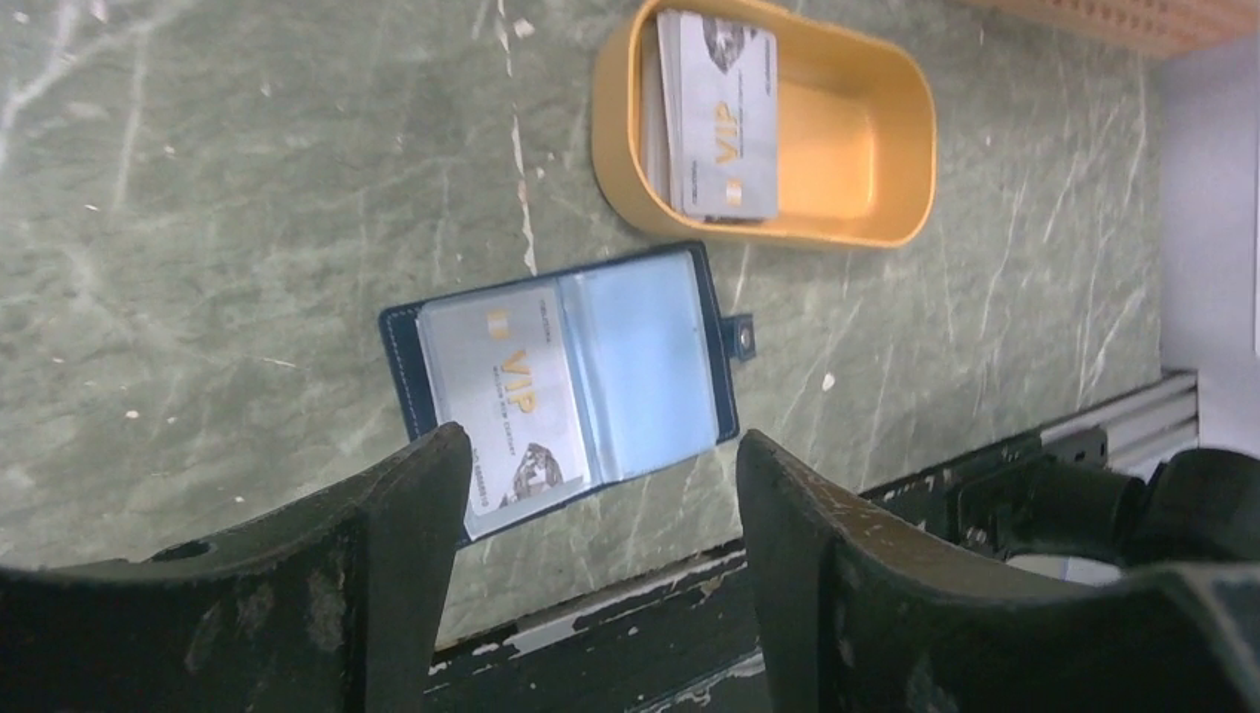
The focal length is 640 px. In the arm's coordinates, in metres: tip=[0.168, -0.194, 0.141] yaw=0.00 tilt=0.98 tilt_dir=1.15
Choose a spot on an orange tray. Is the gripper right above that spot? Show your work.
Orange tray: at (855, 95)
Spot straight below the gripper: (453, 395)
Error right in the image ≈ 0.224 m
Error up in the image ≈ 0.161 m
Image right, in the arm's axes = (cos(yaw), sin(yaw)) = (cos(0.00), sin(0.00)) = (1.000, 0.000)
Image up, in the arm's axes = (-sin(yaw), cos(yaw)) = (0.000, 1.000)
Move = error right × image right + error up × image up = 0.224 × (1.000, 0.000) + 0.161 × (0.000, 1.000) = (0.224, 0.161) m
Goal = tip + move = (0.168, -0.194) + (0.224, 0.161) = (0.392, -0.033) m
Distance to move = √(0.224² + 0.161²) = 0.276 m
Lined up (within 0.02 m)? 0.276 ≥ 0.02, so no
